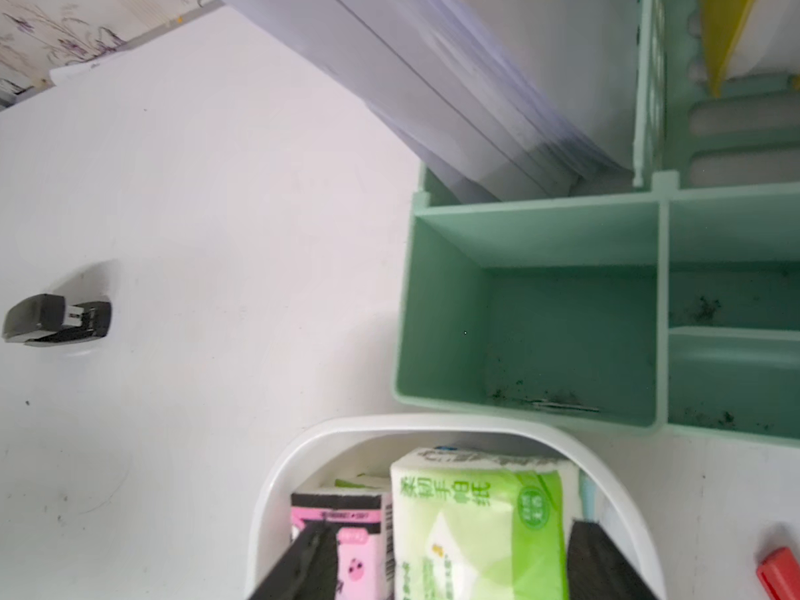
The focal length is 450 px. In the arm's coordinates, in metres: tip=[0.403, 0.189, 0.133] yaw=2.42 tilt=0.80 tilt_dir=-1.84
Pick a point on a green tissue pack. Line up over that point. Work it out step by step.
Green tissue pack: at (482, 551)
Spot straight below the gripper: (517, 499)
Offset right in the image ≈ -0.013 m
Offset up in the image ≈ -0.017 m
Image right, in the arm's axes = (cos(yaw), sin(yaw)) = (cos(2.42), sin(2.42)) = (-0.751, 0.661)
Image up, in the arm's axes = (-sin(yaw), cos(yaw)) = (-0.661, -0.751)
Move = offset right × image right + offset up × image up = -0.013 × (-0.751, 0.661) + (-0.017) × (-0.661, -0.751) = (0.021, 0.004) m
Goal = tip + move = (0.403, 0.189) + (0.021, 0.004) = (0.424, 0.193) m
Distance to move = √(0.021² + 0.004²) = 0.021 m
Already lined up (within 0.02 m)? 0.021 ≥ 0.02, so no
